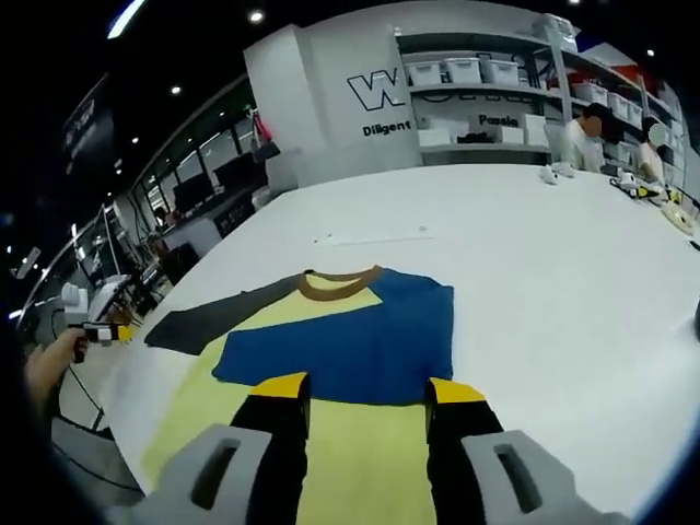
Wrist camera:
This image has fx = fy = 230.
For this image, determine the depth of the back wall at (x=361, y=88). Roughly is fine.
Approx. 1.9 m

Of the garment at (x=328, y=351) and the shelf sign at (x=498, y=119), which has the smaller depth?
The garment

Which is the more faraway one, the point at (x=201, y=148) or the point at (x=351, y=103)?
The point at (x=201, y=148)

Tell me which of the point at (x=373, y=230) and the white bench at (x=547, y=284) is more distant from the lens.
The point at (x=373, y=230)

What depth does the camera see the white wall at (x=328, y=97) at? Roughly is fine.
Approx. 2.0 m

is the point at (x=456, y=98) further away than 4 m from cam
Nope

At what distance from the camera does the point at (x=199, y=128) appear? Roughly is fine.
Approx. 2.8 m

